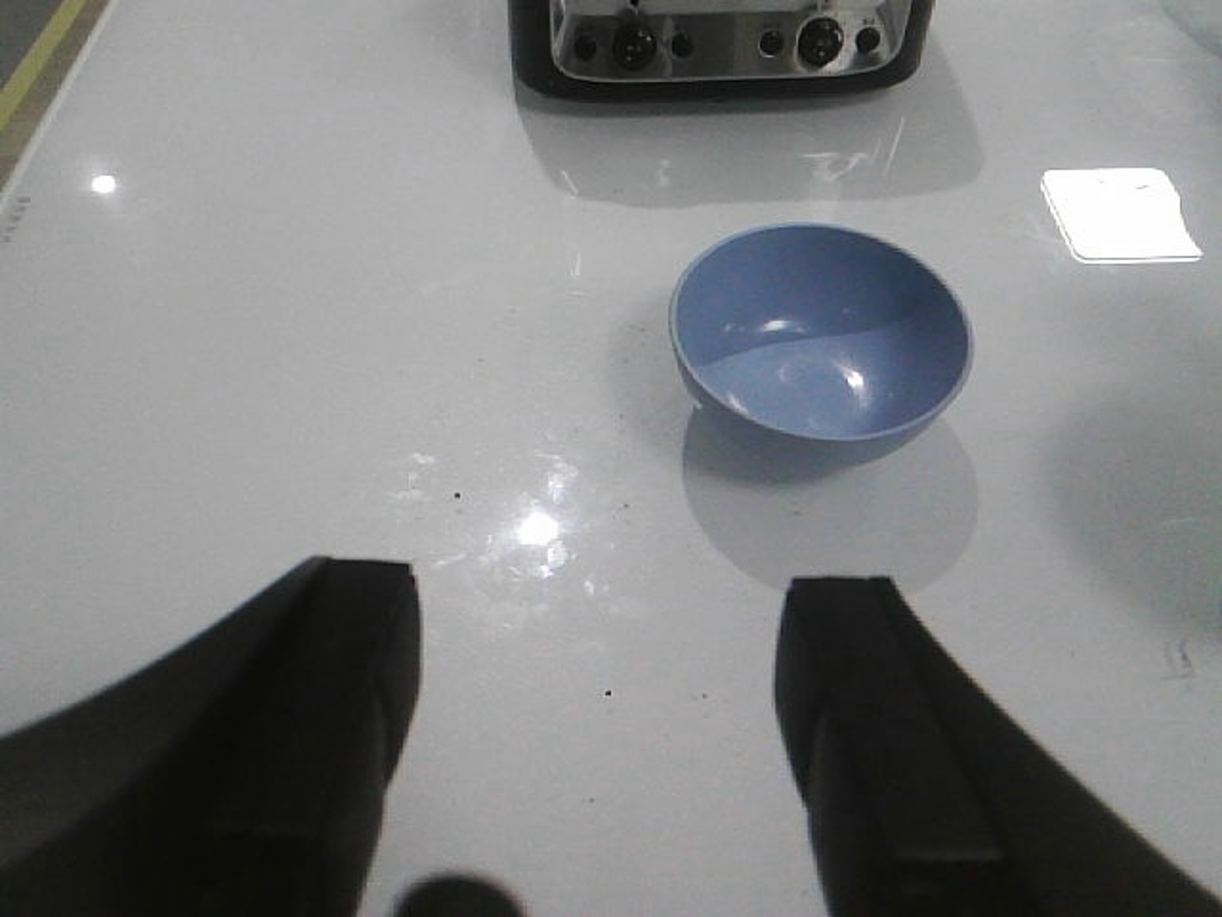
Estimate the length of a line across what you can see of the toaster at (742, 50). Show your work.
Real span ≈ 25.9 cm
Opposite edges: (512, 50), (921, 50)
Span in pixels = 921 - 512 = 409 px
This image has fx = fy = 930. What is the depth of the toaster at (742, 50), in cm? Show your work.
Depth = focal length · real span / span in pixels = 930 · 25.9 / 409 = 58.9 cm
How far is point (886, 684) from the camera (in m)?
0.091
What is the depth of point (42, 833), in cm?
6.3
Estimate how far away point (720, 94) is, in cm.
60.7
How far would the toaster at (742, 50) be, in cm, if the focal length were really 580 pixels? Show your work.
Depth = focal length · real span / span in pixels = 580 · 25.9 / 409 = 36.7 cm
